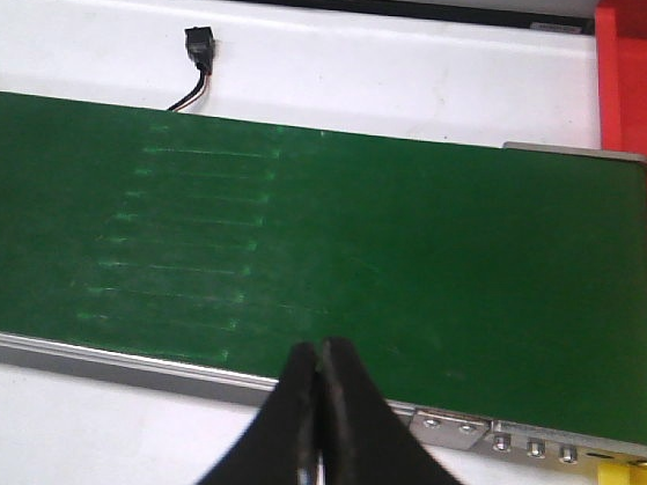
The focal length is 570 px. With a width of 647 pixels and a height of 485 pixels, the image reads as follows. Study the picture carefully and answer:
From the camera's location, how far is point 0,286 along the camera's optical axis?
0.295 m

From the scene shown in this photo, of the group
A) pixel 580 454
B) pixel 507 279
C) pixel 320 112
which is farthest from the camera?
pixel 320 112

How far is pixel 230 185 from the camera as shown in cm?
31.6

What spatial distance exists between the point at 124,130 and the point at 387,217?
0.164m

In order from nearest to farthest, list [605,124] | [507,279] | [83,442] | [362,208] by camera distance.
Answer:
[507,279]
[362,208]
[83,442]
[605,124]

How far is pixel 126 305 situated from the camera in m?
0.287

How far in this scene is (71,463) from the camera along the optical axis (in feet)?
1.053

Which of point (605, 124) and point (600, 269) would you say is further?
point (605, 124)

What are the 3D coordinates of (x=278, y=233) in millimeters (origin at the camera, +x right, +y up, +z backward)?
(-24, 5, -301)

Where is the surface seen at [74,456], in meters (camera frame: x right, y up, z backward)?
(-0.139, -0.119, -0.322)

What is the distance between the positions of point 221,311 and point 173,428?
91 mm

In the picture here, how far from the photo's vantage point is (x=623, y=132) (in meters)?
0.404

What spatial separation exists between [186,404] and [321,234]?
130 millimetres

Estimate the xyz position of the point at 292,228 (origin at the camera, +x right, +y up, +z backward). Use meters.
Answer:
(-0.017, 0.007, -0.302)

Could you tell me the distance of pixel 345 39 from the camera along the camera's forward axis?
461mm

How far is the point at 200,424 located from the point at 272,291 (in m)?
0.099

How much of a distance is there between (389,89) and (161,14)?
0.210 m

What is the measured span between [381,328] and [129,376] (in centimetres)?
13.9

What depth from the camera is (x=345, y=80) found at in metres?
0.441

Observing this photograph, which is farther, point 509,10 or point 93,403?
point 509,10

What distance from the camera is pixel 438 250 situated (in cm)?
29.3

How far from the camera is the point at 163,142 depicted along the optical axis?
0.331 metres

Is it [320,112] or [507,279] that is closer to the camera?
[507,279]
